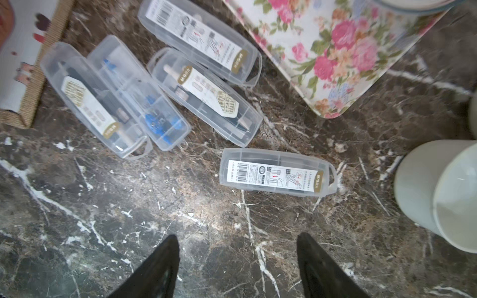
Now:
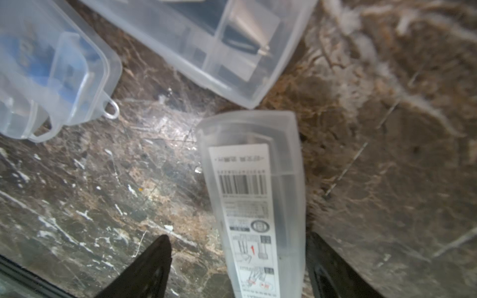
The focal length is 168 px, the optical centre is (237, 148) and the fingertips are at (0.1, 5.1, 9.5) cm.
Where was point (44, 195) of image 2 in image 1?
[98, 200]
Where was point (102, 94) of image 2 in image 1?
[182, 139]
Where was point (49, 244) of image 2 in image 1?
[70, 251]
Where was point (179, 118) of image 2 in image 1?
[211, 151]
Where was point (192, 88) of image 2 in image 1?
[219, 139]
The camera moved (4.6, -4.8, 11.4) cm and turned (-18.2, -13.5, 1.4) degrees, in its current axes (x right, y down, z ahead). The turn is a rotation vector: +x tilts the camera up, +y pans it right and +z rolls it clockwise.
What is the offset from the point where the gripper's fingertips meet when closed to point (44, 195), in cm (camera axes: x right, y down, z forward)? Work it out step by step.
Same point in image 1: (98, 200)
Lens distortion: small
With the camera's turn undone = (98, 200) rotated by (18.2, 13.5, -1.4) degrees = (159, 144)
Parallax in x = 159 - 44 = 115 px
Pixels from centre = 159 - 237 = -78 px
Depth = (focal length * move right - pixels from centre * move ahead) / parallax = (168 * 4.6 - (-78) * 11.4) / 115 = (772.8 - (-889.2)) / 115 = 1662 / 115 = 14.5 cm
Right of the camera: about -16.8 cm
Down from the camera: about 3.8 cm
From the fingertips = (right, down, depth) - fingertips = (-16.8, 3.8, 14.5) - (0.1, 5.1, 9.5) = (-16.9, -1.3, 5.0) cm
Between the fingers? no
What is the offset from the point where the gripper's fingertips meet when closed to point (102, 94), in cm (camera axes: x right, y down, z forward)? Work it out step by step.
Same point in image 1: (182, 139)
Lens distortion: small
With the camera's turn undone = (182, 139) rotated by (18.2, 13.5, -1.4) degrees = (221, 85)
Parallax in x = 221 - 102 = 119 px
Pixels from centre = 221 - 237 = -16 px
Depth = (focal length * move right - pixels from centre * move ahead) / parallax = (168 * 4.6 - (-16) * 11.4) / 119 = (772.8 - (-182.4)) / 119 = 955.2 / 119 = 8.0 cm
Right of the camera: about -6.5 cm
Down from the camera: about -2.4 cm
From the fingertips = (right, down, depth) - fingertips = (-6.5, -2.4, 8.0) - (0.1, 5.1, 9.5) = (-6.6, -7.5, -1.5) cm
Between the fingers? no
